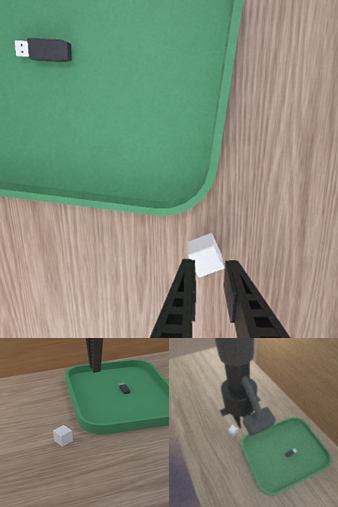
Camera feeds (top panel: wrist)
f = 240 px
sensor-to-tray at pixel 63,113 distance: 22.9 cm
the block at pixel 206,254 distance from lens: 22.2 cm
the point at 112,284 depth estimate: 26.8 cm
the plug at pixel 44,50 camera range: 20.9 cm
